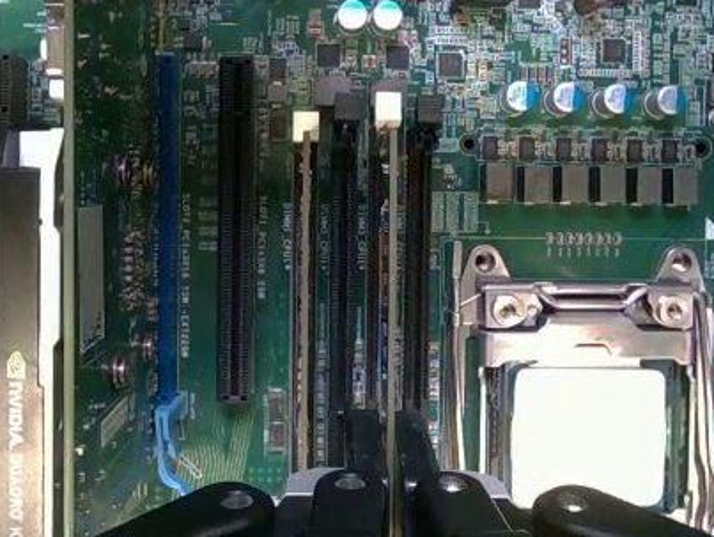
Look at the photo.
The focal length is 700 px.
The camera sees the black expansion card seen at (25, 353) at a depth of 11.8 cm.
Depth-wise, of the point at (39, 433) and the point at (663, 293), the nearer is the point at (39, 433).
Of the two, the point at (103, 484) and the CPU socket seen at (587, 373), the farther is the CPU socket seen at (587, 373).
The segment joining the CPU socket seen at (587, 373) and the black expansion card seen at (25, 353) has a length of 14.1 cm.
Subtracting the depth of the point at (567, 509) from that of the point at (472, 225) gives 8.7 cm.
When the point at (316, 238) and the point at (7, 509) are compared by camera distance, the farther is the point at (316, 238).
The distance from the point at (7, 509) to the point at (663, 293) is 16.6 cm.
